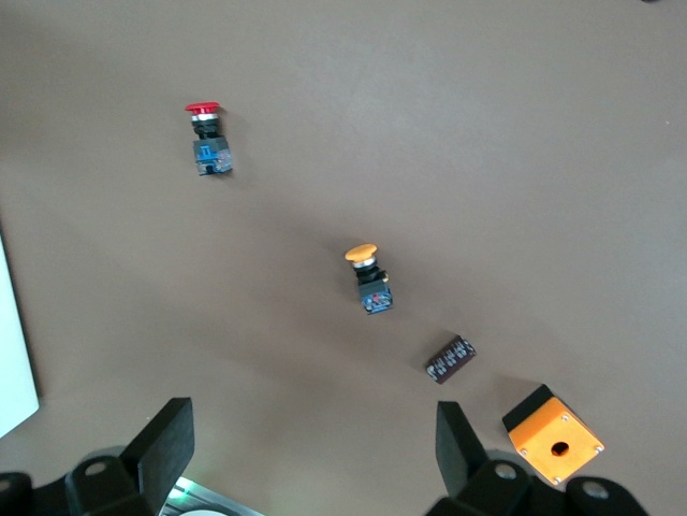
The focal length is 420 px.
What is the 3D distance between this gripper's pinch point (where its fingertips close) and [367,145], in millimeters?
377

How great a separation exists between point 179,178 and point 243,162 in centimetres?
8.3

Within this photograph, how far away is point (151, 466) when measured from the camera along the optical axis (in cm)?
11.8

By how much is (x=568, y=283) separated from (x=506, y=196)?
0.14 meters

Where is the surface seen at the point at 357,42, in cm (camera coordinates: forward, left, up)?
(45.9, -1.3, 24.1)

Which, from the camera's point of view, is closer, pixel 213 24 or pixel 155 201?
pixel 213 24

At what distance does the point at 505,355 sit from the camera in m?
0.54

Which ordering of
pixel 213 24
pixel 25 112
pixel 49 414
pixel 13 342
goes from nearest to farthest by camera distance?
1. pixel 213 24
2. pixel 25 112
3. pixel 13 342
4. pixel 49 414

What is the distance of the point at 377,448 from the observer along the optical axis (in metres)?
0.58

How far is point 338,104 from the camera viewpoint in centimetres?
47.7

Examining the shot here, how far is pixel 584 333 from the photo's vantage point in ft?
1.72

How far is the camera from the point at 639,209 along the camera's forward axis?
485 mm

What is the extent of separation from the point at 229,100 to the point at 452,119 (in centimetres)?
26.0

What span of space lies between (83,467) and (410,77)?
1.509 feet

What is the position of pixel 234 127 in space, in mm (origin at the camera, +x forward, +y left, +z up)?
(490, 132, 156)

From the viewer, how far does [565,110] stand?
0.46 meters

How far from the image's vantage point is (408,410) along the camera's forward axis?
22.31 inches

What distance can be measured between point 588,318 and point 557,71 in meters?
0.30

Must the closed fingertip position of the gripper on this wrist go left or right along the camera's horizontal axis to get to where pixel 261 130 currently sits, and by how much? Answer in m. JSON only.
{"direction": "left", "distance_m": 0.089}

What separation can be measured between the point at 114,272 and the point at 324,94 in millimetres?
357

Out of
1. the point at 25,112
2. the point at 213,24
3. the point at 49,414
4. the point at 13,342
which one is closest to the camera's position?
the point at 213,24

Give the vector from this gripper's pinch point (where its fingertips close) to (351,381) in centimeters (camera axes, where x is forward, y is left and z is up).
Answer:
(39.8, -1.8, -10.4)

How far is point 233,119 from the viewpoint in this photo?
488 millimetres

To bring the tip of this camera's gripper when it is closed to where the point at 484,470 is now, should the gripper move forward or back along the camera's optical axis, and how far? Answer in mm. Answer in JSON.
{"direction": "back", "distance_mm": 57}

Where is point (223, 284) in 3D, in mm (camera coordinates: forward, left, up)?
(540, 159, -32)

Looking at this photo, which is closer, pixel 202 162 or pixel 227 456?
pixel 202 162

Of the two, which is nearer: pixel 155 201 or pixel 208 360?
pixel 155 201
